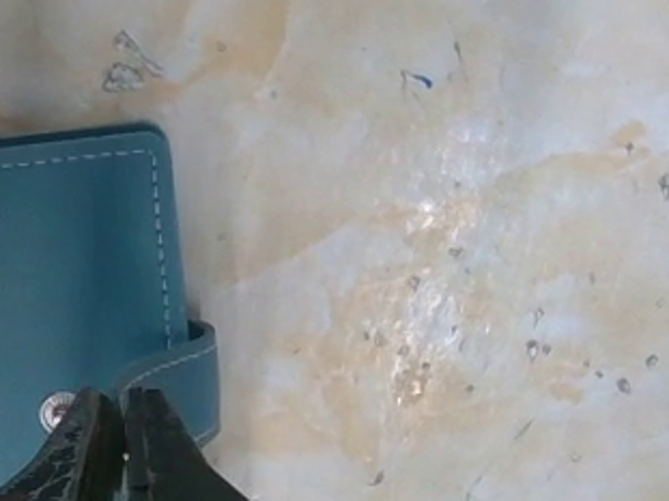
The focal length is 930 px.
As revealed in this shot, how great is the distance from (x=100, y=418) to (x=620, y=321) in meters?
0.12

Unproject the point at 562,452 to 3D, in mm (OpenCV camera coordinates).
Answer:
(47, 44, 212)

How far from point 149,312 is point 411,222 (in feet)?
0.19

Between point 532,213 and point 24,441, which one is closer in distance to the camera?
point 24,441

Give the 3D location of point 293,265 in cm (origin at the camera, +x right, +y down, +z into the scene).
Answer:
(-0.9, 0.3, 19.5)

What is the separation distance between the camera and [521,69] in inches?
7.61

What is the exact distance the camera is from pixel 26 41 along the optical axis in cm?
17.7

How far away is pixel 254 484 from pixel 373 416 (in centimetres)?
3.0

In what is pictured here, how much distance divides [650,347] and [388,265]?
0.06m

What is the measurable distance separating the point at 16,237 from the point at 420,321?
8.5 centimetres

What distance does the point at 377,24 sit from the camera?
0.19 meters

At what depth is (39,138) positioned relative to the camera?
0.18m

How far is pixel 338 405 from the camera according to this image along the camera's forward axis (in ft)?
0.66

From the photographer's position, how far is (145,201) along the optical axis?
0.567ft

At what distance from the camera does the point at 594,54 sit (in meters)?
0.20

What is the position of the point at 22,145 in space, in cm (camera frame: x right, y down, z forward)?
(-5.9, -2.0, 16.9)

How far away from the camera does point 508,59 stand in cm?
19.3

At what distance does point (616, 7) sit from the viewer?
194mm

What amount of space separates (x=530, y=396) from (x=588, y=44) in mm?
73
